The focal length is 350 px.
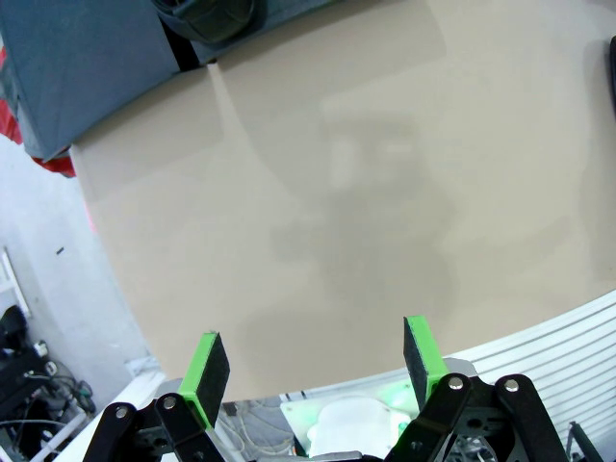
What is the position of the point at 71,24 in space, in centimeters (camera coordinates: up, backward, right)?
(22.1, -25.2, -24.8)

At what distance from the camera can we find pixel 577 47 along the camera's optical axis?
252mm

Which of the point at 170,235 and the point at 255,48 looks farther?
the point at 170,235

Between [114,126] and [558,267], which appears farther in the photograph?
[114,126]

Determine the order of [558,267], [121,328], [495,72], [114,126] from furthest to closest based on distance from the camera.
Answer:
[121,328]
[114,126]
[558,267]
[495,72]

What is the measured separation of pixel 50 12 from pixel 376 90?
1.206 ft

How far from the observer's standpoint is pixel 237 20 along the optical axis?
0.213m

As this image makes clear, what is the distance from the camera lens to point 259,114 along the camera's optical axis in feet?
1.095

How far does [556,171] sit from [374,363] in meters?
0.292

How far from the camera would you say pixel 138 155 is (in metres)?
0.367

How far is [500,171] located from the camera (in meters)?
0.306

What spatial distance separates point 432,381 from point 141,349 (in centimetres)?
187.3

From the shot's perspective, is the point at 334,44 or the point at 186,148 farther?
the point at 186,148

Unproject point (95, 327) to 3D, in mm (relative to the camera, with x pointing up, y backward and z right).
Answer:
(-513, -1673, -1215)

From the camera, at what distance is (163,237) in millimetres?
387

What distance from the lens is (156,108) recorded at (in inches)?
13.77

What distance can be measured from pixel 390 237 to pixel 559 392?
0.501m

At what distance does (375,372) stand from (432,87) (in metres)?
0.315

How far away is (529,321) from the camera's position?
1.102 feet

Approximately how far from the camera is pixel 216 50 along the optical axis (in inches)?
10.47

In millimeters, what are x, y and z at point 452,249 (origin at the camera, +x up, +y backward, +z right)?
(-13, -334, 144)

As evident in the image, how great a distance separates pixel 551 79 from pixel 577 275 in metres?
0.217

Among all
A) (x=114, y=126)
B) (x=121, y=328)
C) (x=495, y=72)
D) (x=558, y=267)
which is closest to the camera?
(x=495, y=72)
